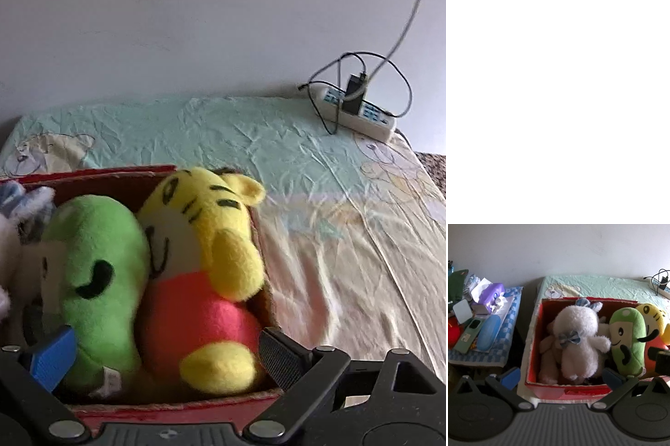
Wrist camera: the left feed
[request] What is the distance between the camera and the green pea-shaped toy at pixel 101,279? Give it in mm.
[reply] From the lens, the green pea-shaped toy at pixel 101,279 is about 155 mm away.
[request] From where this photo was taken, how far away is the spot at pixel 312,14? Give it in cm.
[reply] In camera coordinates, the spot at pixel 312,14 has a depth of 55.0 cm.
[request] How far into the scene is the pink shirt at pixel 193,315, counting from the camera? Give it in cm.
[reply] Measured from the camera, the pink shirt at pixel 193,315 is 20.2 cm away.
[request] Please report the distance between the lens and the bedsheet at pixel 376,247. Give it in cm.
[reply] Relative to the camera, the bedsheet at pixel 376,247 sits at a depth of 42.2 cm.
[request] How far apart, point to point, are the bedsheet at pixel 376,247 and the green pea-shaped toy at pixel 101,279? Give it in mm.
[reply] Measured point to point, the bedsheet at pixel 376,247 and the green pea-shaped toy at pixel 101,279 are 375 mm apart.
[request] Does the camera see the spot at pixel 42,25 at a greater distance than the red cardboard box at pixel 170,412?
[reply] yes
